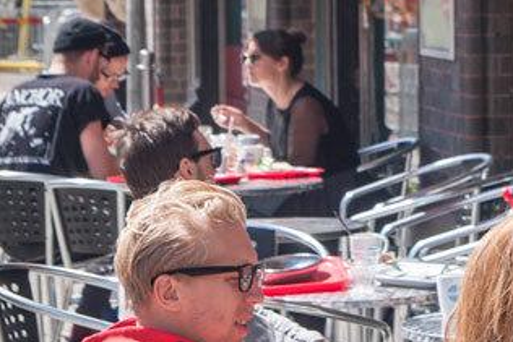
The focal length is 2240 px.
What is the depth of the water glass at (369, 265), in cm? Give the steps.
Endpoints: (368, 231), (369, 292)
Actual size ~ 19.6 cm
Apparent size = sqrt((369 - 368)**2 + (292 - 231)**2) = 61 px
Distance from the camera = focal length * actual size / apparent size = 2240 * 19.6 / 61 = 719.7 cm
